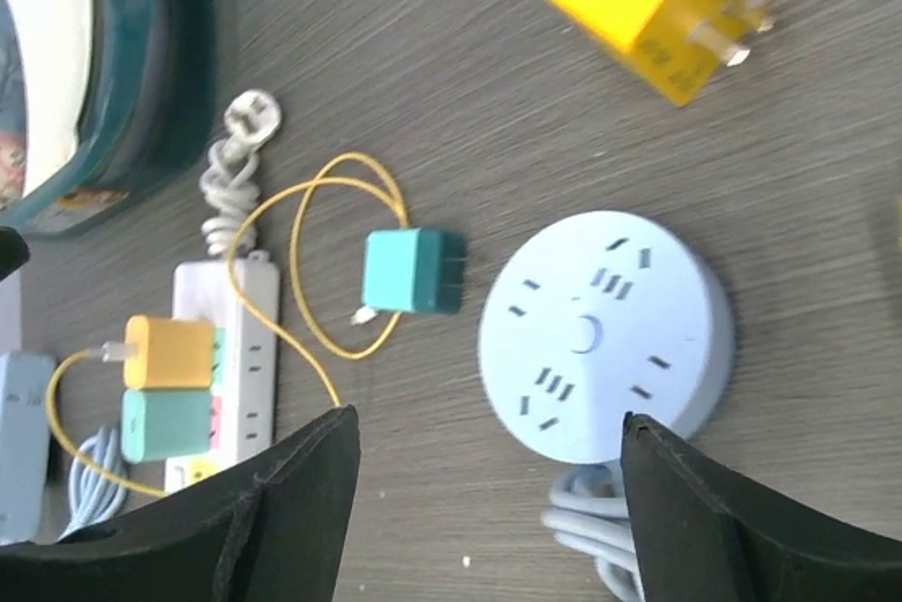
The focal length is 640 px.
Distance the end effector must still advance to draw level with the teal charger at (414, 265)? Reply in plain English. Along the gripper's pointing direction, the teal charger at (414, 265) lies ahead of the fingertips by 14.5 cm.
How far does the hand need to go straight ahead to be even with the power strip at (244, 344)? Reply in plain English. The power strip at (244, 344) lies ahead of the gripper tips, along the gripper axis, by 16.9 cm.
how much to nudge the hand left or right for the power strip at (244, 344)
Reply in plain English. The left/right displacement of the power strip at (244, 344) relative to the tool tip is 15.2 cm left.
State the lateral offset of the teal charger at (414, 265) with respect to the gripper tips. Reply in plain English. Laterally, the teal charger at (414, 265) lies away from the gripper tips by 3.7 cm left.
